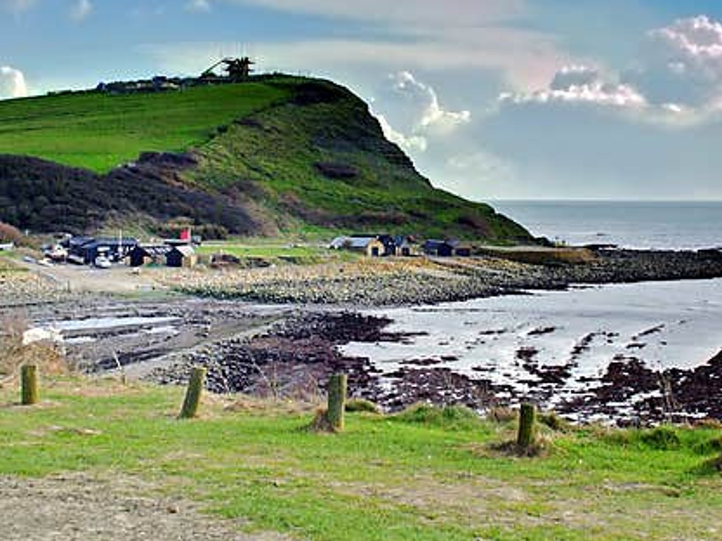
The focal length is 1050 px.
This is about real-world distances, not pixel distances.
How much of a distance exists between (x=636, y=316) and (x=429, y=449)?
4394 centimetres

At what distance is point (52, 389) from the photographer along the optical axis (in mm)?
21221

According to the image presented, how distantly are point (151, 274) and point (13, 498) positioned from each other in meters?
58.8

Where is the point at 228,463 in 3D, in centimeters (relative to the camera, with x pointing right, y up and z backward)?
(-181, -265, -1447)

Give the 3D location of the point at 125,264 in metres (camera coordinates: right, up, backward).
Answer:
(-16.95, 0.43, -76.67)

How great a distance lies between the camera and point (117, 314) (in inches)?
2050

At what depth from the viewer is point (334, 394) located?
56.7 ft

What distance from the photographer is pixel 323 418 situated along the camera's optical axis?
689 inches

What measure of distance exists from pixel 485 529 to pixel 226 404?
31.0ft

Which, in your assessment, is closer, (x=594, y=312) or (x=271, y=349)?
(x=271, y=349)

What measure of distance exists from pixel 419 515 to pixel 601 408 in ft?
64.0

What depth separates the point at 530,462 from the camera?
15.2 m

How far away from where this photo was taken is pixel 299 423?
17923 millimetres

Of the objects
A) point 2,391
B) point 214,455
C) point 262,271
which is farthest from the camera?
point 262,271

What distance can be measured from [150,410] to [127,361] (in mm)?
18150

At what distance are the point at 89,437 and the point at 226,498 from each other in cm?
457

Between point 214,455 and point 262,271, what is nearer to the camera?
point 214,455

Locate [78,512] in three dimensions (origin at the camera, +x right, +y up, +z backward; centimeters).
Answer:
(-311, -268, -1178)

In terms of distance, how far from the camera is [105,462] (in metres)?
14.5

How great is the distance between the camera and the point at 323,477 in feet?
45.2

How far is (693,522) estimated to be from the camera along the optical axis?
1199 cm

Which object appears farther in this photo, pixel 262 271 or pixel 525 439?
pixel 262 271

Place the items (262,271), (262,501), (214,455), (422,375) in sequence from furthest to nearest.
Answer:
(262,271) → (422,375) → (214,455) → (262,501)
